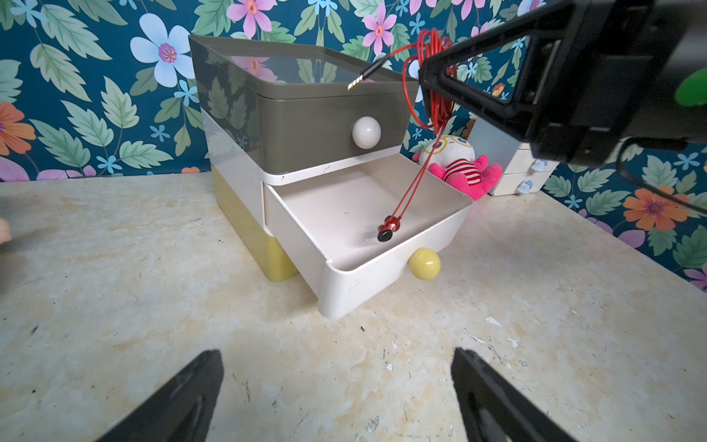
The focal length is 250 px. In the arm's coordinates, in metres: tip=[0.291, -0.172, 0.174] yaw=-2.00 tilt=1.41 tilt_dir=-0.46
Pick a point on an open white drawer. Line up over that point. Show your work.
Open white drawer: pixel (359, 286)
Where the gripper would land: below the picture
Error right in the picture ≈ 0.024 m
Error up in the picture ≈ 0.087 m
Picture right, in the arm's axes = (cos(yaw), sin(yaw)) = (cos(-2.00), sin(-2.00)) = (-0.416, -0.909)
Picture up, in the arm's axes = (-sin(yaw), cos(yaw)) = (0.909, -0.416)
Move = error right × picture right + error up × picture up = 0.024 × (-0.416, -0.909) + 0.087 × (0.909, -0.416) = (0.069, -0.058) m
Target = tip + move = (0.291, -0.172) + (0.069, -0.058) = (0.360, -0.230) m
Distance to move = √(0.069² + (-0.058)²) = 0.090 m
Already lined up (within 0.02 m)? 0.090 ≥ 0.02, so no
